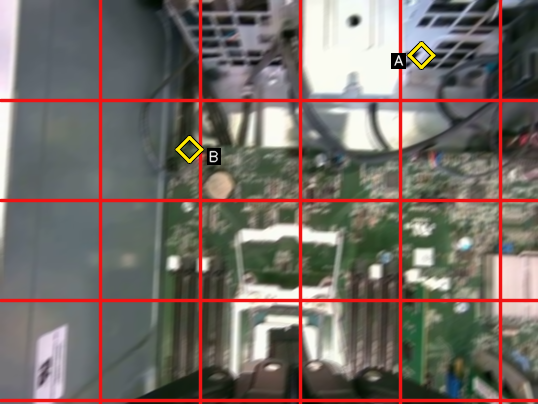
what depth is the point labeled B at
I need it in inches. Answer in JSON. {"answer_in": 9.7}
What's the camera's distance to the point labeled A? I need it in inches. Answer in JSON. {"answer_in": 8.9}
